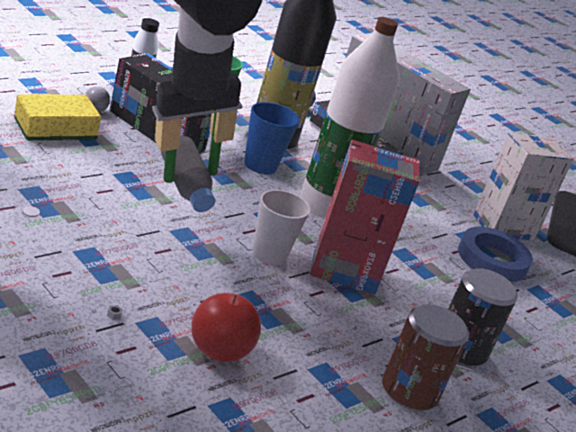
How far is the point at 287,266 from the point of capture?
135.8cm

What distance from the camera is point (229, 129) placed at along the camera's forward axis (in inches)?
48.06

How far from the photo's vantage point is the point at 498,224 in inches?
61.91

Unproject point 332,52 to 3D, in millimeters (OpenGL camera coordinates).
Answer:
(95, 349, -2095)

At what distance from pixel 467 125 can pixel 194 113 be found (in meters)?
0.909

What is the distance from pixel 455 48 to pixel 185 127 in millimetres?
1037

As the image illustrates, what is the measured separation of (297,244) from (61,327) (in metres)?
0.405

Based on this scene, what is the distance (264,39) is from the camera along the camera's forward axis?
2.055 m

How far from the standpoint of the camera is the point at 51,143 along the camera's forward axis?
57.79 inches

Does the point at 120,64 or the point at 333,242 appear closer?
the point at 333,242

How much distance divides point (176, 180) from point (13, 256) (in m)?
0.224

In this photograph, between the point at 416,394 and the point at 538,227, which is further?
the point at 538,227

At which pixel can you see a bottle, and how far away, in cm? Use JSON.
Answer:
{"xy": [354, 112], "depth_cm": 140.4}

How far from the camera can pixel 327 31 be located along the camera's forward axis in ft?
5.100

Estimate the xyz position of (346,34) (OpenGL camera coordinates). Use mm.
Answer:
(131, 410, -2212)

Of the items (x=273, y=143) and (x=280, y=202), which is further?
(x=273, y=143)

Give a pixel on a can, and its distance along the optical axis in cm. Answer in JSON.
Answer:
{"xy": [482, 311], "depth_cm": 122.5}

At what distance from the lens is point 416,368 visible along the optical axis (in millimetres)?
1138

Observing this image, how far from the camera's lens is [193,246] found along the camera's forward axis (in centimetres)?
133.9
